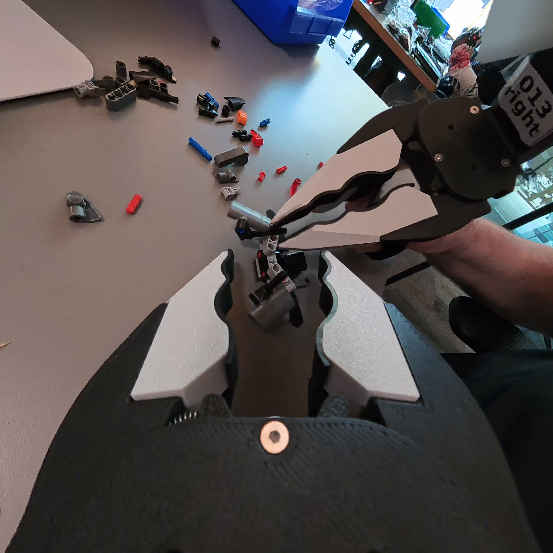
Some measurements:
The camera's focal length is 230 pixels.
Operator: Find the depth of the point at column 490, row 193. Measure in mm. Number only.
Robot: 144
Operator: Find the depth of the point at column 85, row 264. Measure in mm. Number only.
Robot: 131
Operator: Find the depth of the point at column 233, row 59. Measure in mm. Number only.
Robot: 297
